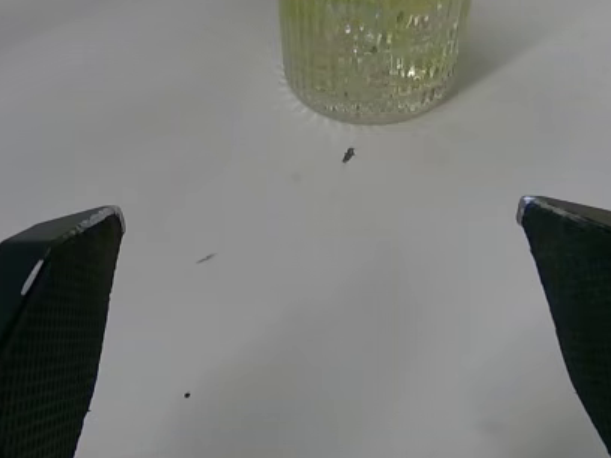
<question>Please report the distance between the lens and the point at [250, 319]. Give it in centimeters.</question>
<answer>17.3 centimeters</answer>
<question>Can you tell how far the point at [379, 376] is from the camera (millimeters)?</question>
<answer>162 millimeters</answer>
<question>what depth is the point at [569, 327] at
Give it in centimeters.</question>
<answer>9.3 centimeters</answer>
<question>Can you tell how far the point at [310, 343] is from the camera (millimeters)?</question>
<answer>168 millimeters</answer>
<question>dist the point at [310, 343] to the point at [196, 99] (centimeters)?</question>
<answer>11.2 centimeters</answer>
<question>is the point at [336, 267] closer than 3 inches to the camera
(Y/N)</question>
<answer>N</answer>
